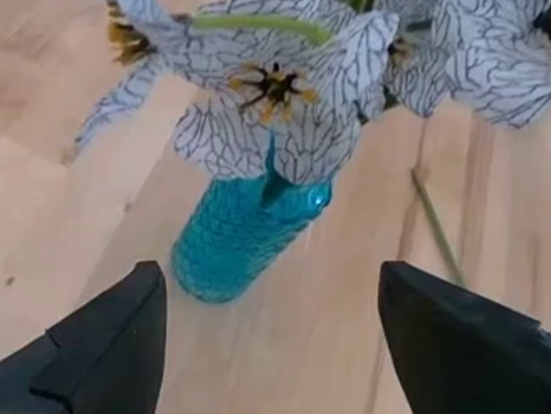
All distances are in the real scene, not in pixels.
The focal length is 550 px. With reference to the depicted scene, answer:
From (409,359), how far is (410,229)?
35.1 cm

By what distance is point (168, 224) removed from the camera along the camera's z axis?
0.353 metres

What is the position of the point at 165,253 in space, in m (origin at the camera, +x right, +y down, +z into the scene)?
(-0.071, 0.029, 0.343)

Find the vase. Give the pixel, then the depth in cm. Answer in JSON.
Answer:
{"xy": [242, 228], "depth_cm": 26.6}

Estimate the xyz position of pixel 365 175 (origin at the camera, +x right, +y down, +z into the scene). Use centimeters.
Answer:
(7.0, -2.5, 44.5)

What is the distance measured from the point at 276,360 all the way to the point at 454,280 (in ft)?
0.546

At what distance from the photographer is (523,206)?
0.504m

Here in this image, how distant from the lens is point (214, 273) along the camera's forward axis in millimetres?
309

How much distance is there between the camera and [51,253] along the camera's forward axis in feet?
1.025

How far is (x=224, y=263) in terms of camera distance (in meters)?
0.296

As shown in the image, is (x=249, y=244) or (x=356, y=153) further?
(x=356, y=153)

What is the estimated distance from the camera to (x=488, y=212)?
48.1 cm

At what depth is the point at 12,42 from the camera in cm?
37.0

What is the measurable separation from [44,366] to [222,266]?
9.37 inches

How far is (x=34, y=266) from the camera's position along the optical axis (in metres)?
0.305

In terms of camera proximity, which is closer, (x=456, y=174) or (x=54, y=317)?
(x=54, y=317)

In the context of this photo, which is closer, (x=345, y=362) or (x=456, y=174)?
(x=345, y=362)

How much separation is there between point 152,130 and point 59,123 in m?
0.064
